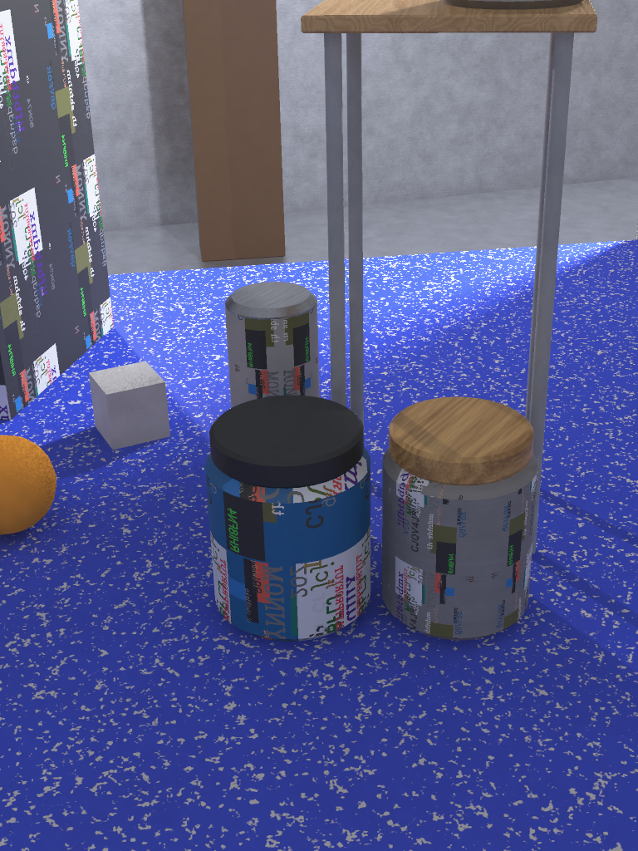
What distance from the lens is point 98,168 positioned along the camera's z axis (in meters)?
3.701

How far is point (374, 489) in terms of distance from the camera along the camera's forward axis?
0.712 m

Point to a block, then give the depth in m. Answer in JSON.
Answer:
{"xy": [130, 405], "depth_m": 0.760}

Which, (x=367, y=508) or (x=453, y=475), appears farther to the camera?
(x=367, y=508)

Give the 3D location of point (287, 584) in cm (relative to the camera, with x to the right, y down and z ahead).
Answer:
(-1.5, 7.8, 55.1)

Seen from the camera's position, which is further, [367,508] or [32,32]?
[32,32]

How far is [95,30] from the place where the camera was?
3519mm

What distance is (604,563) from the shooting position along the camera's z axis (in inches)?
24.84

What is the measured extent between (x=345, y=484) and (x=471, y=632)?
0.327ft

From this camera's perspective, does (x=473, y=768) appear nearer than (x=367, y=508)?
Yes

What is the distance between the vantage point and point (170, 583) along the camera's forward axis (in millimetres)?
623

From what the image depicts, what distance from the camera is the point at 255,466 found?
52.9 cm

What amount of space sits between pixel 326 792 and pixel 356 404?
0.278 metres

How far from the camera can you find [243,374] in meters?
0.644

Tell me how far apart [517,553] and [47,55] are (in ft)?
1.689

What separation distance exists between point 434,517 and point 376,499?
16.5 cm

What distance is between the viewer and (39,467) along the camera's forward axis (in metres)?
0.656

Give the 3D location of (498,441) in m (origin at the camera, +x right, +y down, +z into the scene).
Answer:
(0.086, 0.008, 0.538)
